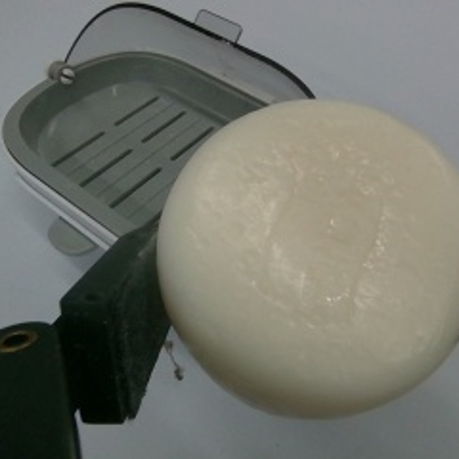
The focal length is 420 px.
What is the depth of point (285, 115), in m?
0.074
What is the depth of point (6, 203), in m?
0.208
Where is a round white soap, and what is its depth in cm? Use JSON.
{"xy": [320, 245], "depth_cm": 6.4}
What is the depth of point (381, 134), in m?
0.071
